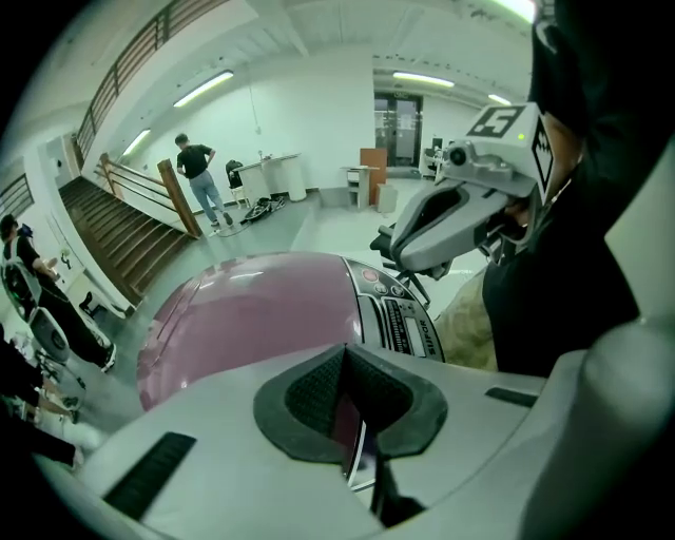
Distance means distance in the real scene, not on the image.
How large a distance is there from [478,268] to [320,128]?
3.042 m

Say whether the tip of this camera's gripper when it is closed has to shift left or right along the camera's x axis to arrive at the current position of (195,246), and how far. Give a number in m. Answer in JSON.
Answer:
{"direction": "left", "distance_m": 2.116}

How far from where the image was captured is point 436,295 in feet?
4.273

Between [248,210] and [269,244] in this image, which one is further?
[248,210]

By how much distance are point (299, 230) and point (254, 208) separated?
1060 mm

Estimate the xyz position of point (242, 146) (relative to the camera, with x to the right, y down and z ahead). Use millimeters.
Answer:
(-1804, -2204, 2169)

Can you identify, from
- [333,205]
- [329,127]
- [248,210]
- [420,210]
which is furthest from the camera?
[333,205]

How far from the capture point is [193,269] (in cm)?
141.7

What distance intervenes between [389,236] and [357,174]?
1865mm

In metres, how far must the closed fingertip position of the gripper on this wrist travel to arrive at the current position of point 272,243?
1.715

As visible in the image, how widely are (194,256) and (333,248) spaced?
1.824 metres

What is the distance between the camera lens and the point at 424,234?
117mm

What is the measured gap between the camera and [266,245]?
1.600 metres

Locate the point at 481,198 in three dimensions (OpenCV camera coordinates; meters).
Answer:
(0.116, -0.057, 0.100)

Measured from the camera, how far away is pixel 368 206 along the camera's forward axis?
2797mm

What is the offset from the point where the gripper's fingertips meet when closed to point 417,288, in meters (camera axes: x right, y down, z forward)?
(0.676, 0.137, 1.243)

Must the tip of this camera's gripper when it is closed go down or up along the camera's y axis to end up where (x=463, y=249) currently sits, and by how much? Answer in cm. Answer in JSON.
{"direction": "up", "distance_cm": 6.8}

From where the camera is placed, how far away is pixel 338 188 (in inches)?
108.76

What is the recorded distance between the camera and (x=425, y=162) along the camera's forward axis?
13.767 ft

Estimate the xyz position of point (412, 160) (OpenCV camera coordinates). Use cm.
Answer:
(235.7, -354.4, 441.8)

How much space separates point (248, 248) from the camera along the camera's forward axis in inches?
62.82

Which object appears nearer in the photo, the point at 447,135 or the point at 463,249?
the point at 463,249

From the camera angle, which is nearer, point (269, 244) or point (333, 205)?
point (269, 244)

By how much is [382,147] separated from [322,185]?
3.187 metres

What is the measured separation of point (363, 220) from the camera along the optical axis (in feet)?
7.878

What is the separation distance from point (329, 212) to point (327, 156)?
0.992 meters

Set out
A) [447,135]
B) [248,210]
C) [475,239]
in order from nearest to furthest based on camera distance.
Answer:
[475,239] < [248,210] < [447,135]
